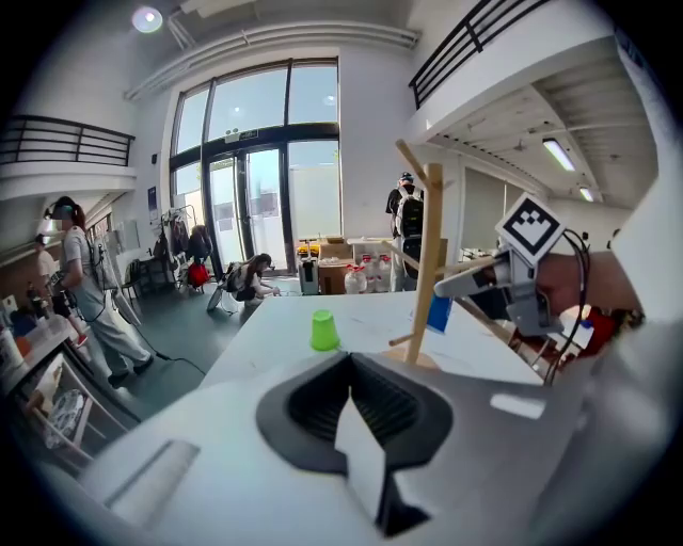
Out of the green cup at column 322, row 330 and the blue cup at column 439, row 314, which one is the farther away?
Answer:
green cup
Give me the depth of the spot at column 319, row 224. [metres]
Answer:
2.79
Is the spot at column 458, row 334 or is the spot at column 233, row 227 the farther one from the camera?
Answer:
spot at column 233, row 227
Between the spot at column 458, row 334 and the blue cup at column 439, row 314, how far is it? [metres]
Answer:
0.22
